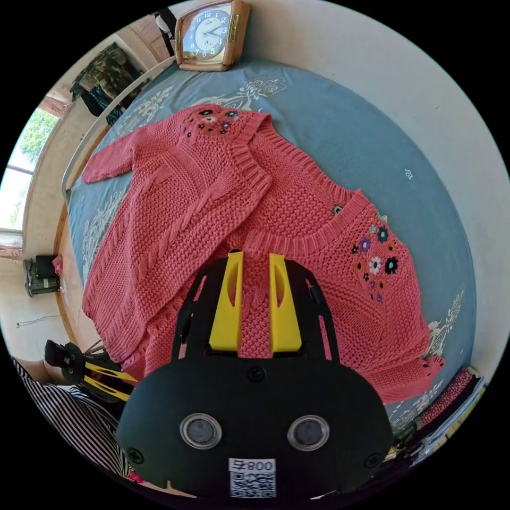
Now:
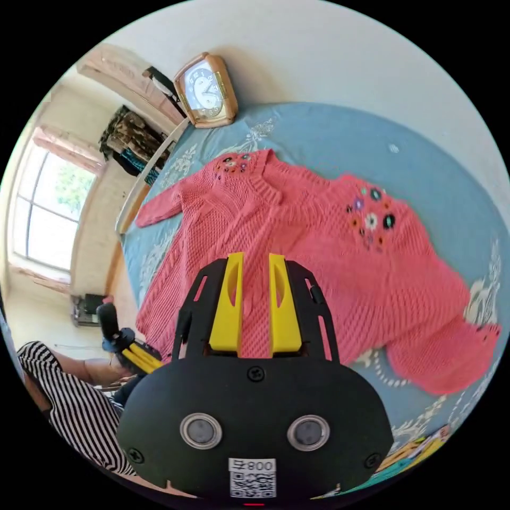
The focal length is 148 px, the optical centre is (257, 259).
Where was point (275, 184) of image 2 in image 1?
[264, 163]
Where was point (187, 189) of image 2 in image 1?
[144, 142]
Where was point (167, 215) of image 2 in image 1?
[115, 173]
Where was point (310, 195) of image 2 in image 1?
[308, 194]
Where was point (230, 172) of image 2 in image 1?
[205, 130]
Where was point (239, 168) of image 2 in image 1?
[220, 127]
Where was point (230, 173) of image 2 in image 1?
[206, 132]
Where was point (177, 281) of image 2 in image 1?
[122, 265]
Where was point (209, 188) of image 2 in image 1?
[172, 146]
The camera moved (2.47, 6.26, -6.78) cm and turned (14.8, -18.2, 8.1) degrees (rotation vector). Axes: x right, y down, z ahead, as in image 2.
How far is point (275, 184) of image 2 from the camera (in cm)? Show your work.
Match in image 1: (264, 163)
Lens distortion: too large to triangulate
Estimated depth ~ 30.1 cm
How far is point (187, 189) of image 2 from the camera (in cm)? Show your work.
Match in image 1: (144, 142)
Lens distortion: too large to triangulate
Estimated depth ~ 41.4 cm
